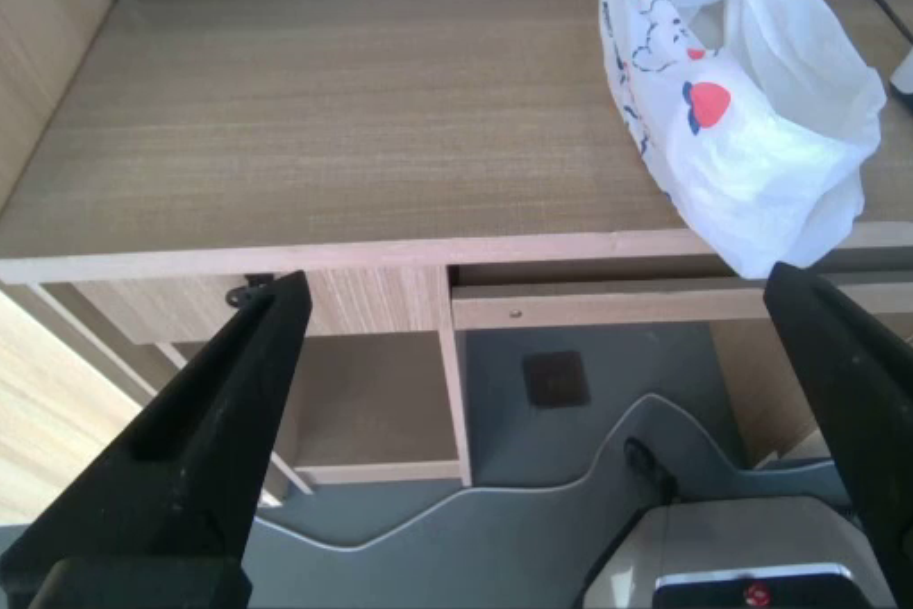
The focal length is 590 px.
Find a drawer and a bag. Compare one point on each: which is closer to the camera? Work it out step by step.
Drawer: at (370, 300), depth ≈ 49.2 cm
Bag: at (749, 93), depth ≈ 32.0 cm
Depths: 32.0 < 49.2
Closer: bag
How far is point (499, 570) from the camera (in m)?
0.950
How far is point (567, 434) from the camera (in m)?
1.064
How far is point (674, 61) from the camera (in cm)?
35.3
